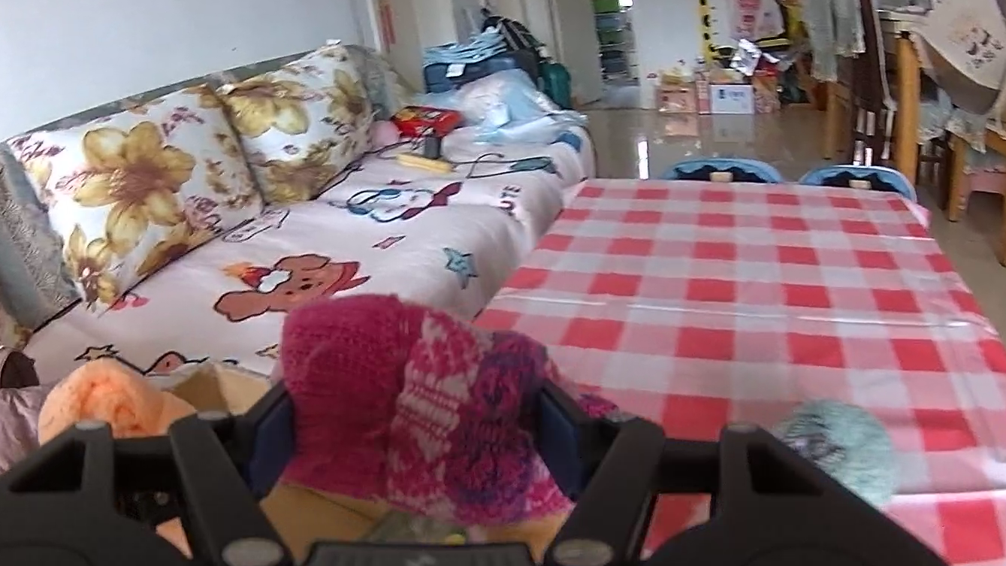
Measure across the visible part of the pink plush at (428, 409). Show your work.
Physical size ≈ 4.5 cm
Edge pixels: (404, 510), (451, 315)
Size in pixels = √((451 - 404)² + (510 - 315)²) = 201 px
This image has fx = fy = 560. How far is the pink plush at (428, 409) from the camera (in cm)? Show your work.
Depth = focal length · physical size / size in pixels = 560 · 4.5 / 201 = 12.5 cm
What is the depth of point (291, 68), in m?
1.422
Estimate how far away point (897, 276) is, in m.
0.458
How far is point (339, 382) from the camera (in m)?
0.114
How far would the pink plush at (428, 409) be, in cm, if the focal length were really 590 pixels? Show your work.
Depth = focal length · physical size / size in pixels = 590 · 4.5 / 201 = 13.2 cm
